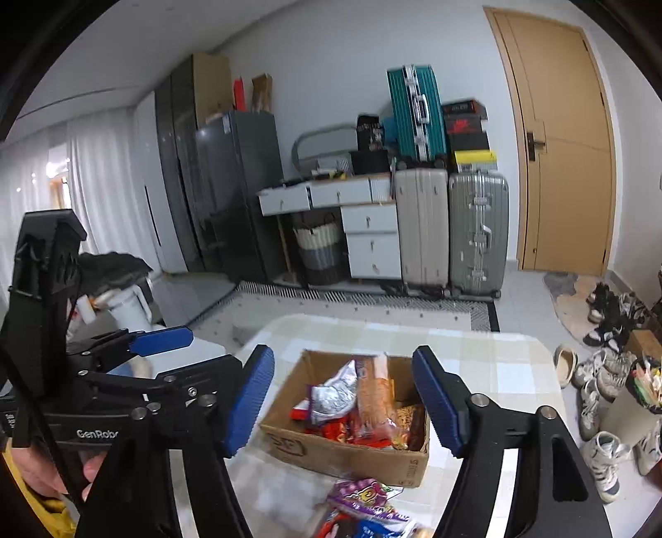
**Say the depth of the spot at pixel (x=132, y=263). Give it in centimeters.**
Approximately 133.3 cm.

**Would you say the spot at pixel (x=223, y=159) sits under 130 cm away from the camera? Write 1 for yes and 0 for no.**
0

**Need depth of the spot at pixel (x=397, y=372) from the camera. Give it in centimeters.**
Maybe 35.4 cm.

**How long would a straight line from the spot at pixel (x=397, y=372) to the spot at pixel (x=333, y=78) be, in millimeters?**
That's roughly 2207 mm.

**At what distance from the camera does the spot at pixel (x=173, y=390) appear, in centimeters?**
Estimated at 8.7 cm.

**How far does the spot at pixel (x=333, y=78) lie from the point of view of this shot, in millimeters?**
It's 1563 mm away.

